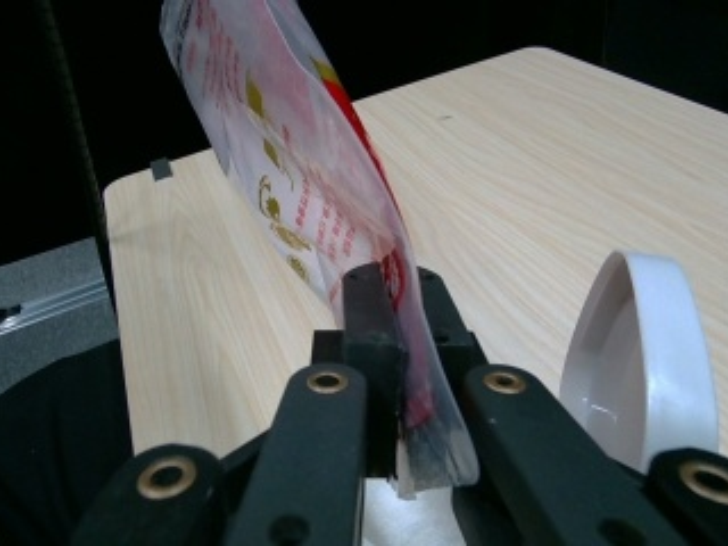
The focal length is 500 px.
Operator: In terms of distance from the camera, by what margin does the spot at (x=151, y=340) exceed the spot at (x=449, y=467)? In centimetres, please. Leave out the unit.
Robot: 28.6
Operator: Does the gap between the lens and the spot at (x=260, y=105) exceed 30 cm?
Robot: no
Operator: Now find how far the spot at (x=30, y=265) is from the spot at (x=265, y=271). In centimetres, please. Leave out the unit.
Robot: 135.8
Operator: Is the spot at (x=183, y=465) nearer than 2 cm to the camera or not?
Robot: no
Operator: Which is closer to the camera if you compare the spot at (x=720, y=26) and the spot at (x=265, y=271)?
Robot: spot at (x=265, y=271)
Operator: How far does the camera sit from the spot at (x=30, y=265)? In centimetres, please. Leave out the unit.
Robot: 141.6
